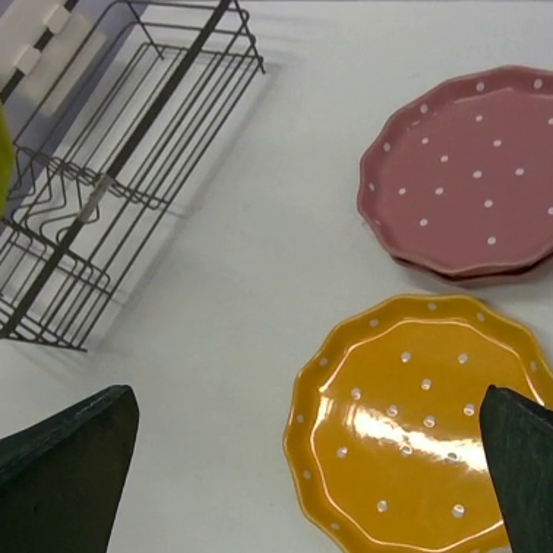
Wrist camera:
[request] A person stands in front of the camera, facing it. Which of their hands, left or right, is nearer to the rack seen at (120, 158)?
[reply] right
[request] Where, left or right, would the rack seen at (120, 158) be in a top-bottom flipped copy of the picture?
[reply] left
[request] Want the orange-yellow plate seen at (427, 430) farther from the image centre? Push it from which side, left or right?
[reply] left
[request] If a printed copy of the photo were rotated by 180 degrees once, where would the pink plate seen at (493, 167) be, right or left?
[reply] left
